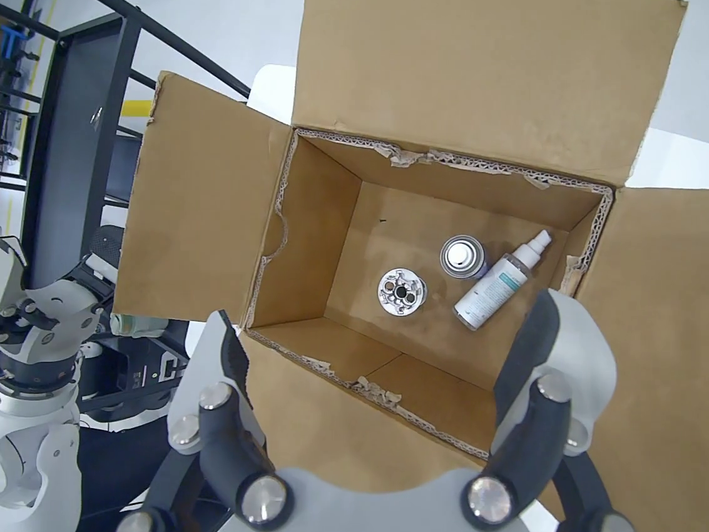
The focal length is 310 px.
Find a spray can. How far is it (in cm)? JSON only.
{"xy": [461, 256], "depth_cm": 33.0}
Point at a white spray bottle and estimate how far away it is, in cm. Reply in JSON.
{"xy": [497, 287], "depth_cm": 34.4}
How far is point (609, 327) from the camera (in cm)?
20.5
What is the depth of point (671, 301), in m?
0.18
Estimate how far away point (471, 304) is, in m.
0.35
